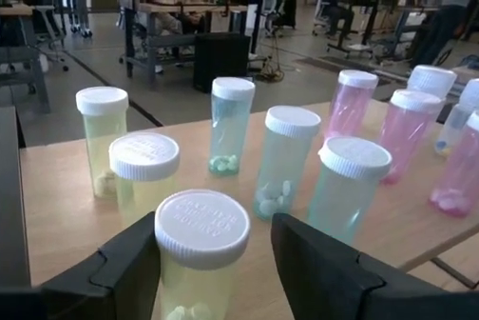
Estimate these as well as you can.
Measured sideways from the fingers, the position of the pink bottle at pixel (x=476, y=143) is 16 cm to the right.
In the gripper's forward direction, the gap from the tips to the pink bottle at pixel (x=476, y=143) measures 9 cm.
